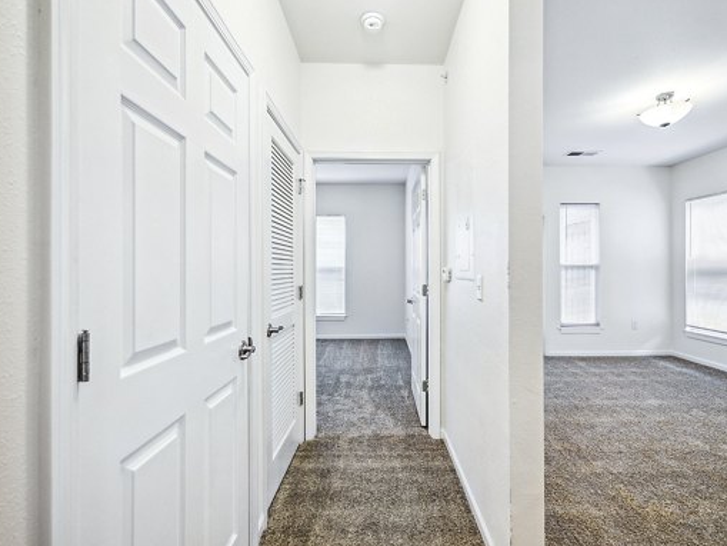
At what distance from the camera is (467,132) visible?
6.45 ft

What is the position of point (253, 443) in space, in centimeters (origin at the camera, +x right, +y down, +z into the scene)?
(-46, 72, 167)

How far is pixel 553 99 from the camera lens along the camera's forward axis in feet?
10.5

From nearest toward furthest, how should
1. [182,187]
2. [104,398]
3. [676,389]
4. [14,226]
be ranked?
1. [14,226]
2. [104,398]
3. [182,187]
4. [676,389]

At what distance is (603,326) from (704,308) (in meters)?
1.15

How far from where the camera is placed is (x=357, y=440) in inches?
106

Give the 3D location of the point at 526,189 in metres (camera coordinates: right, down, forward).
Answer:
(0.55, -0.28, 1.28)

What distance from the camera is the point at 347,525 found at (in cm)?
183

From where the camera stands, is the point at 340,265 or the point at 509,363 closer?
the point at 509,363

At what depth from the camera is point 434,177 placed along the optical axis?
270 cm

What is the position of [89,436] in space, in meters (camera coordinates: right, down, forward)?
(-0.51, 0.31, 0.76)

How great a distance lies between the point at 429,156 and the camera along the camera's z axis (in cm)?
271

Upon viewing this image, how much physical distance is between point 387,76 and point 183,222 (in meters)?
2.15

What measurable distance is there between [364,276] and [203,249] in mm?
5462

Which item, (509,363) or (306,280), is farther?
(306,280)

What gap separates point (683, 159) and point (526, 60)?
5077 mm

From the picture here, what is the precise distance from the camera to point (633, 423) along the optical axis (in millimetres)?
2977

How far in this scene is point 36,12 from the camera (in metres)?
0.66

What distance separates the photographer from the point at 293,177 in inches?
97.4

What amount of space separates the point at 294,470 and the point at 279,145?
1.88 metres

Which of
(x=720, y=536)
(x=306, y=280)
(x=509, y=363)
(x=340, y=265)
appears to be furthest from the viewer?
(x=340, y=265)

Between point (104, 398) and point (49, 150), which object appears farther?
point (104, 398)

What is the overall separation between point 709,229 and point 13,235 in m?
6.24
